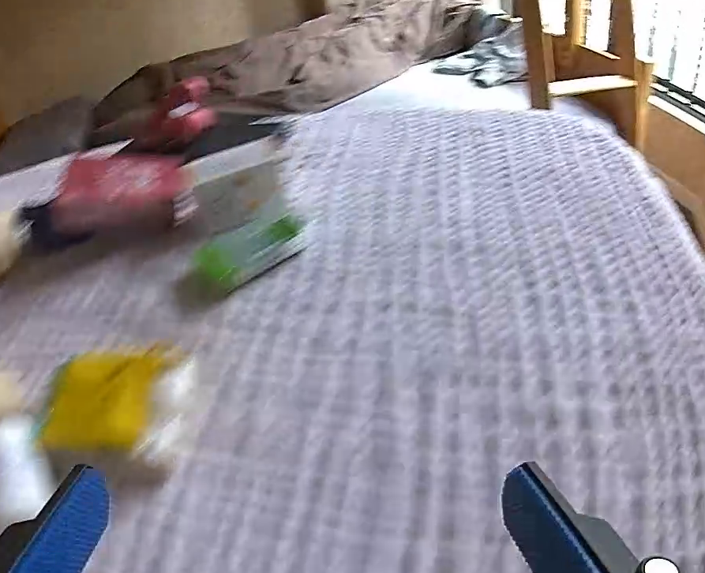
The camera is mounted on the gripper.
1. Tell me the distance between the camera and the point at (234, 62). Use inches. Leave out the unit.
67.6
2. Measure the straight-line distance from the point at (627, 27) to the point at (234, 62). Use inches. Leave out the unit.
54.3
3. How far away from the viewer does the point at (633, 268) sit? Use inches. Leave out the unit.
9.9
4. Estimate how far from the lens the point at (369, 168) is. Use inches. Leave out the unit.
13.9
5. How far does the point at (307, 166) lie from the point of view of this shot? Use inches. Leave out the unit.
14.3
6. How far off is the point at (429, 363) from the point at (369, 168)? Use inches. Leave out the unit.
7.3
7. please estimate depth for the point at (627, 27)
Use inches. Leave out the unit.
41.2
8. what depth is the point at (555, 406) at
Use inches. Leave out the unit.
7.4
